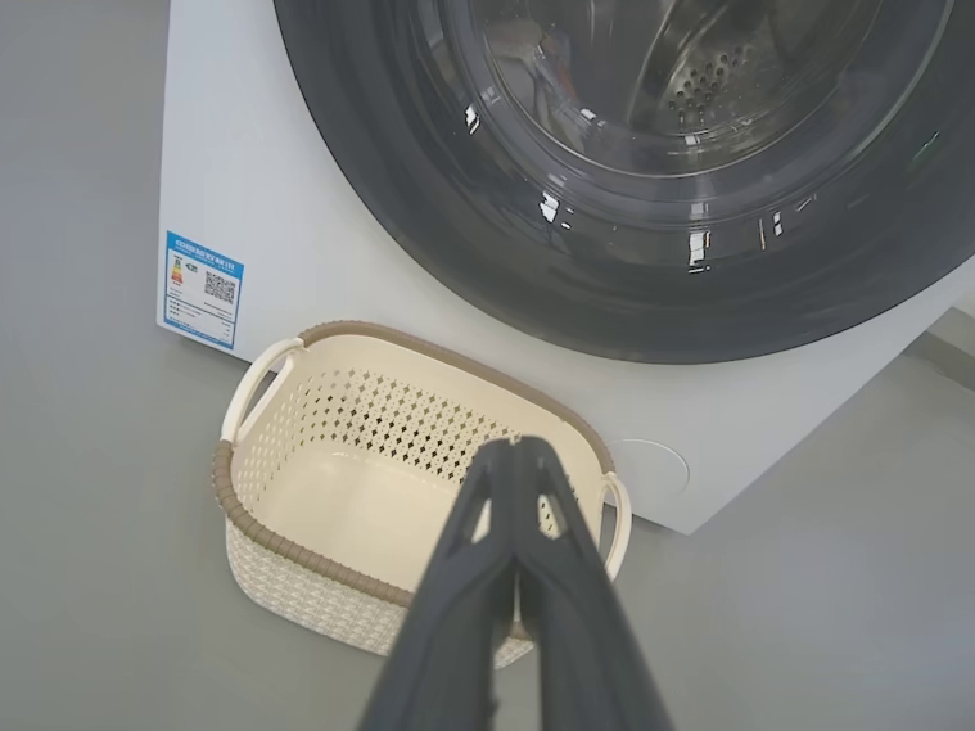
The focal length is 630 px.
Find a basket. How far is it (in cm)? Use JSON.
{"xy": [342, 461], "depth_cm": 55.6}
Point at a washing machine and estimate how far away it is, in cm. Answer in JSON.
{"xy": [639, 140], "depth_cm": 42.6}
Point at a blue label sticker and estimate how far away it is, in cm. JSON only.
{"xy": [199, 271], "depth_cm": 50.2}
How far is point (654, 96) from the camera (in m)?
0.410
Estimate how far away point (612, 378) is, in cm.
52.6
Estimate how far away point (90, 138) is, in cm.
69.7
